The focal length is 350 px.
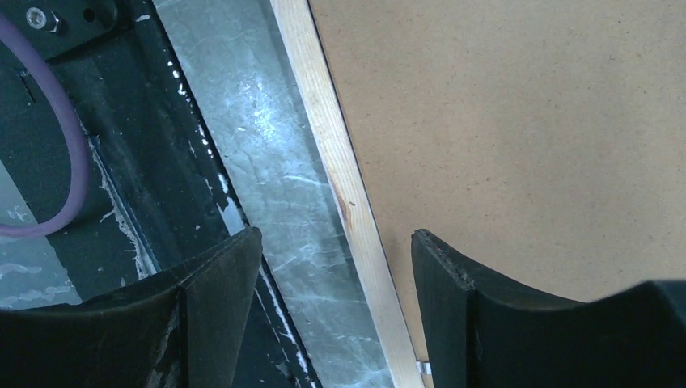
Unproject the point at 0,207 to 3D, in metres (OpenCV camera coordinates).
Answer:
(-0.207, 0.009, 0.206)

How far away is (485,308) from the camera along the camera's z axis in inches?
2.75

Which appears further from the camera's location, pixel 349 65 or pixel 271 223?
pixel 271 223

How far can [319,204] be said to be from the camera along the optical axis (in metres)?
0.195

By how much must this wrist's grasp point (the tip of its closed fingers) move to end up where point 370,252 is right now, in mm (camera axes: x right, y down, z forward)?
(17, 12, 30)

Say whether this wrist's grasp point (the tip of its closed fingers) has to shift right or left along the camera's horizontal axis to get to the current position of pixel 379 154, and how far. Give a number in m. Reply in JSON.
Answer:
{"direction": "right", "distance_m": 0.021}

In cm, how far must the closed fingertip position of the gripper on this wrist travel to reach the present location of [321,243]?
5.2

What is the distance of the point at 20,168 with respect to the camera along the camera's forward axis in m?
0.199

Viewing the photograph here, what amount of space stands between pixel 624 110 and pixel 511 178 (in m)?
0.057

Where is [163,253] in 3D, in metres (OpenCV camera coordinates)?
(-0.110, 0.036, 0.206)

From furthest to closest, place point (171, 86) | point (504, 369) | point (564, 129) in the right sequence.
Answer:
point (171, 86) > point (564, 129) > point (504, 369)

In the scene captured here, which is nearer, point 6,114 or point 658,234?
point 658,234

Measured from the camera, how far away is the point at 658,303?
35mm

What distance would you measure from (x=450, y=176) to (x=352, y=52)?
7.6cm

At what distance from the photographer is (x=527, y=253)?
178 mm

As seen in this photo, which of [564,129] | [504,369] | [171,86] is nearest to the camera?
[504,369]

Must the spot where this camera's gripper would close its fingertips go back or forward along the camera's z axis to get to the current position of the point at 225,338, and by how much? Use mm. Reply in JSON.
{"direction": "back", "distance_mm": 42}

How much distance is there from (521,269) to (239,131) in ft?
0.544

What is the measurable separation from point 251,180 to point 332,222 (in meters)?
0.051

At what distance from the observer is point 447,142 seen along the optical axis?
6.66 inches

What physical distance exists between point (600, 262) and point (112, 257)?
0.886ft

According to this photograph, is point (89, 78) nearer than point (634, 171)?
No

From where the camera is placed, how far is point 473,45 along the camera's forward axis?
159mm

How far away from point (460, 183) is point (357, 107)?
6.2 centimetres

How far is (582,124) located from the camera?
162 mm

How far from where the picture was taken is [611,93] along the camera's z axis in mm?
158

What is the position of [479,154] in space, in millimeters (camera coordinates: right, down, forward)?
(63, -18, 169)
